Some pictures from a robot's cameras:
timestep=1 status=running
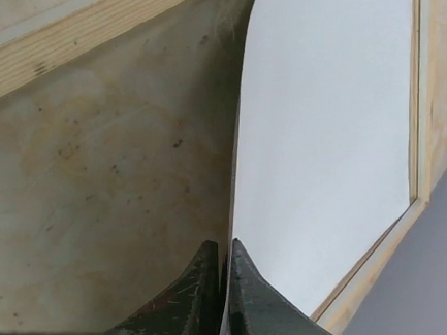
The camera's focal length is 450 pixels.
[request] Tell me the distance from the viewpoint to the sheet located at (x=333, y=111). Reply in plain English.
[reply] In camera coordinates, the sheet located at (x=333, y=111) has a depth of 33.3 cm.
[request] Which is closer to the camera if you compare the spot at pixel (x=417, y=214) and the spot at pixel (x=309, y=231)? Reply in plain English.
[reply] Comparing the spot at pixel (x=417, y=214) and the spot at pixel (x=309, y=231), the smaller distance from the camera belongs to the spot at pixel (x=309, y=231).
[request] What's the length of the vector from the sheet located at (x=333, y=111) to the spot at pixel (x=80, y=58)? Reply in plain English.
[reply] The vector from the sheet located at (x=333, y=111) to the spot at pixel (x=80, y=58) has a length of 20.0 cm.
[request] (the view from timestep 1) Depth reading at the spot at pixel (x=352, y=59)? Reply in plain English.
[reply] The distance between the lens and the spot at pixel (x=352, y=59) is 33.4 cm.
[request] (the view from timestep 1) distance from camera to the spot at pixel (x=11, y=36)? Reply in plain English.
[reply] The estimated depth of the spot at pixel (x=11, y=36) from the camera is 17.4 cm.
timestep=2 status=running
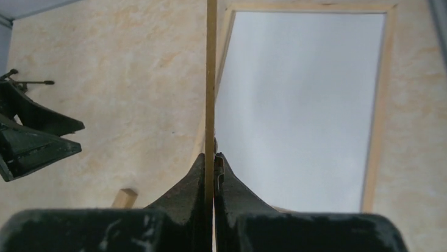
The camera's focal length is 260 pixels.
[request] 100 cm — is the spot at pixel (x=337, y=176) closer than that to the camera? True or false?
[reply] true
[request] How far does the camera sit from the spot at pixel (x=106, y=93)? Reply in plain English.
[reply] In camera coordinates, the spot at pixel (x=106, y=93) has a depth of 66.1 cm.
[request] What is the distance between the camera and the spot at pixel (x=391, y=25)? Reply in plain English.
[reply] The estimated depth of the spot at pixel (x=391, y=25) from the camera is 49.7 cm.
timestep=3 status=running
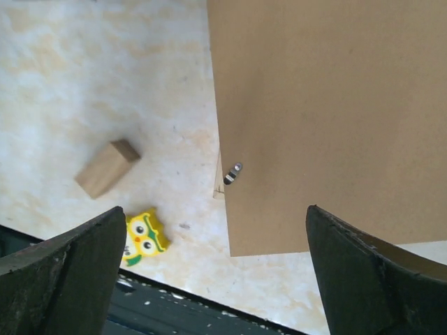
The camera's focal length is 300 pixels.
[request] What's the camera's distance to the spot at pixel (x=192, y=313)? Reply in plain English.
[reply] In camera coordinates, the spot at pixel (x=192, y=313) has a depth of 35.3 cm.
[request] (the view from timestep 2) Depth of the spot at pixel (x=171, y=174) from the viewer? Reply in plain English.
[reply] The distance from the camera to the spot at pixel (x=171, y=174) is 56.9 cm.
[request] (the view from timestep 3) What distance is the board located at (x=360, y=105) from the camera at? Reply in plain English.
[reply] The board located at (x=360, y=105) has a depth from the camera of 26.1 cm.
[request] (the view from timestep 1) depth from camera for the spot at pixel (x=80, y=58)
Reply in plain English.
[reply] The photo places the spot at pixel (x=80, y=58) at a depth of 19.5 cm.
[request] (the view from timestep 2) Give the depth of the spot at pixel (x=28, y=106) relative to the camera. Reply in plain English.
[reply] The camera is separated from the spot at pixel (x=28, y=106) by 38.0 cm.
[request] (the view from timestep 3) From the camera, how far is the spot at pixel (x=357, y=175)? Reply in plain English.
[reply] In camera coordinates, the spot at pixel (x=357, y=175) has a depth of 26.8 cm.
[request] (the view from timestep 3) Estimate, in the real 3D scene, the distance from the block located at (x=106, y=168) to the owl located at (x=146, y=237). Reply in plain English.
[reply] The block located at (x=106, y=168) and the owl located at (x=146, y=237) are 8.5 cm apart.
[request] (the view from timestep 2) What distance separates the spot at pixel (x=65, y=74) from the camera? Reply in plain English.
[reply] As far as I can tell, the spot at pixel (x=65, y=74) is 71.7 cm from the camera.
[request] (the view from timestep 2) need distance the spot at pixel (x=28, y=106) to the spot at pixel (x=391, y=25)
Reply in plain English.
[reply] The segment joining the spot at pixel (x=28, y=106) and the spot at pixel (x=391, y=25) has a length of 63.9 cm.
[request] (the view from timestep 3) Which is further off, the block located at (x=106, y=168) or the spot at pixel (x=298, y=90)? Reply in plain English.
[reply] Ranking the block located at (x=106, y=168) and the spot at pixel (x=298, y=90) by depth, the farther comes out as the block located at (x=106, y=168).
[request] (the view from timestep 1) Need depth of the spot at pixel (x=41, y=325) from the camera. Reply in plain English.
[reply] The camera sees the spot at pixel (x=41, y=325) at a depth of 21.5 cm.
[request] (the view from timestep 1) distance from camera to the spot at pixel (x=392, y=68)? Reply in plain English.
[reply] The spot at pixel (x=392, y=68) appears at a camera distance of 38.2 cm.
